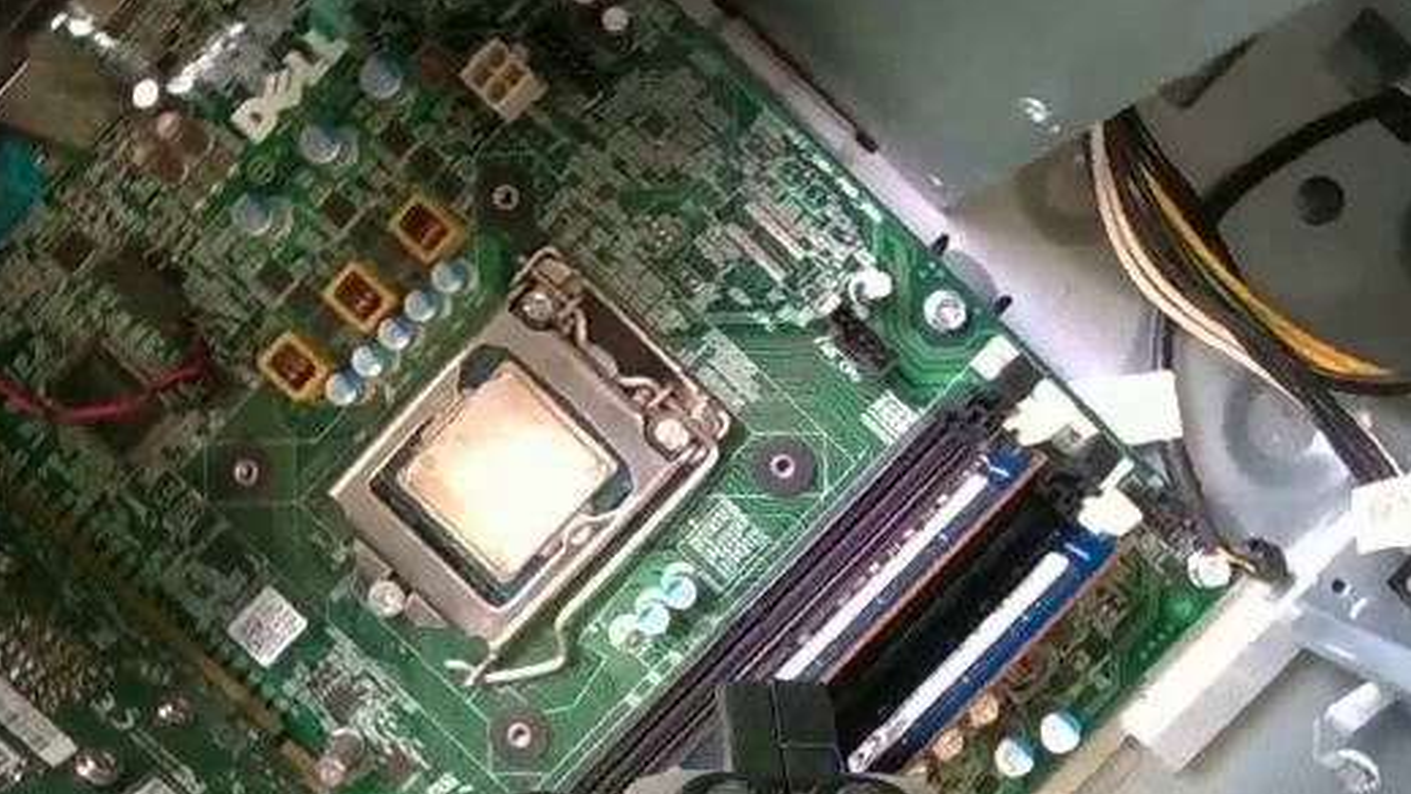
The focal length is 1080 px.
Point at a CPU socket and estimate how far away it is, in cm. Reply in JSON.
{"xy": [553, 447], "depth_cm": 20.6}
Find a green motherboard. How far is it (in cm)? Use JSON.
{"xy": [534, 314], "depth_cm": 20.9}
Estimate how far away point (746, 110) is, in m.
0.21
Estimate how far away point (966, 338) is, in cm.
20.9
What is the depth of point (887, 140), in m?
0.21
